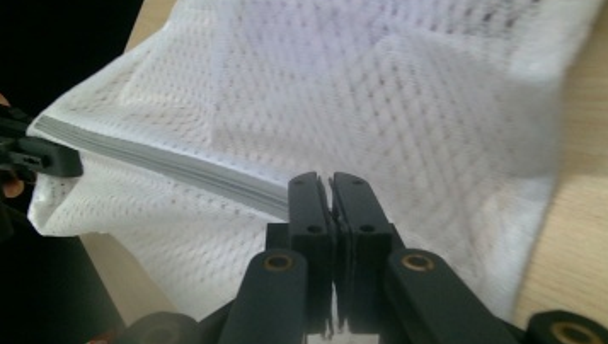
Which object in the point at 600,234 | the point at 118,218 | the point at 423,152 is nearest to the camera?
the point at 600,234

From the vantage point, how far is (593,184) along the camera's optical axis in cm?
11.4

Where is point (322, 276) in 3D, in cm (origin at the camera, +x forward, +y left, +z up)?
(7.7, -0.4, -2.2)

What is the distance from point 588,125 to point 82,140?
231mm

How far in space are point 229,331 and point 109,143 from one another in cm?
17.0

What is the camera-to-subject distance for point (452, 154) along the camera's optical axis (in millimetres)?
140

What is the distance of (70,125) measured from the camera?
21.1 centimetres

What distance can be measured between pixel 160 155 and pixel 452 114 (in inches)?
5.03

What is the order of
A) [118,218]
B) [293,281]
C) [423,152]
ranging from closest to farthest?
[293,281] → [423,152] → [118,218]

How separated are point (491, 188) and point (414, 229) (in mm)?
31

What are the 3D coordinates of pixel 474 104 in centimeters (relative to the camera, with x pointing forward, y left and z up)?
(13.7, -6.2, 2.4)

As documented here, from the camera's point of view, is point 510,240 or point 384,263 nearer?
point 384,263

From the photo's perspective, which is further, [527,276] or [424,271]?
[527,276]

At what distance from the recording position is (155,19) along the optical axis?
0.43m

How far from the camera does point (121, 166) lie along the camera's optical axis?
0.20 m

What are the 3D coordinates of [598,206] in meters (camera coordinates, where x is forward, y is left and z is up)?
(0.112, -0.088, -0.010)

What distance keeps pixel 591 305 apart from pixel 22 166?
27.8 centimetres

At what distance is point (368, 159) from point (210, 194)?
7.1cm

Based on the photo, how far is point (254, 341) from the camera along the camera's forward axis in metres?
0.05

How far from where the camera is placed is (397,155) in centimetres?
14.9

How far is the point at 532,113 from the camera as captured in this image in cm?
12.7

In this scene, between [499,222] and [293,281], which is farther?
[499,222]

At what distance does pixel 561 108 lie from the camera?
0.12 m
